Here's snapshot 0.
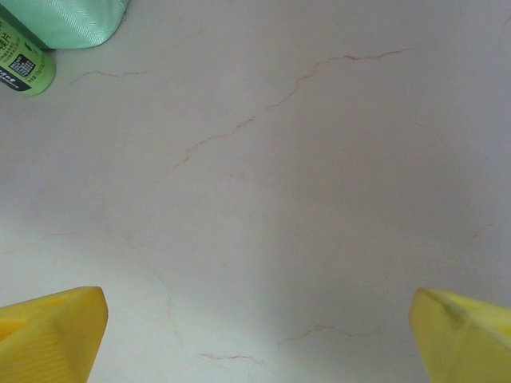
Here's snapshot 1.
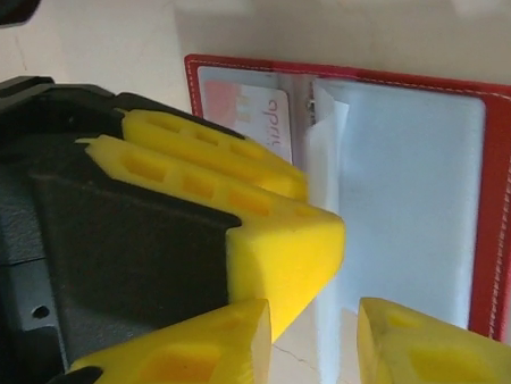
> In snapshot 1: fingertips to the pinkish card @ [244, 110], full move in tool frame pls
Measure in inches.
Left: 1.2 inches / up: 0.2 inches / forward: 4.4 inches
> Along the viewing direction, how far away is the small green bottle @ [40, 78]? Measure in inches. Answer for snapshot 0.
Approx. 12.3 inches
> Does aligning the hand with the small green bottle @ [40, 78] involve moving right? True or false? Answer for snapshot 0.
False
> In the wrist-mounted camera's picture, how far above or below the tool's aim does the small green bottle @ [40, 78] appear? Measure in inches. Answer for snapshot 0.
Up: 1.3 inches
